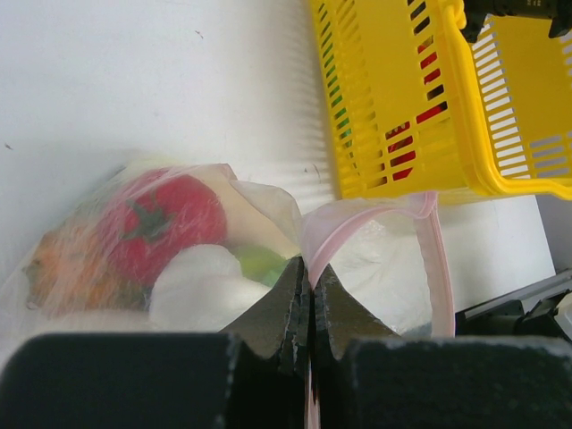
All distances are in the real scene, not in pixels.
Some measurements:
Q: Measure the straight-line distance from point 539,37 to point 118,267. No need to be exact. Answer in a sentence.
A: Point 539,37 and point 118,267 are 58 centimeters apart.
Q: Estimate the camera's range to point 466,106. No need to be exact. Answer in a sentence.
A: Point 466,106 sits 29 centimeters from the camera.
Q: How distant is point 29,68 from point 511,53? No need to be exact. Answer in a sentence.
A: distance from point 511,53 to point 29,68 is roughly 59 centimeters
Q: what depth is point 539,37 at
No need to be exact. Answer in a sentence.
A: Relative to the camera, point 539,37 sits at a depth of 49 centimeters.
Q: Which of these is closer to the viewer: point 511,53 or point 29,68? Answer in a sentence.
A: Of point 511,53 and point 29,68, nearest the camera position is point 29,68.
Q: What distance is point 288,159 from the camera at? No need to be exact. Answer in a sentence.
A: From the lens, point 288,159 is about 49 centimeters away.
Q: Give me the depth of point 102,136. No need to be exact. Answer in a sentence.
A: From where the picture was taken, point 102,136 is about 41 centimeters away.
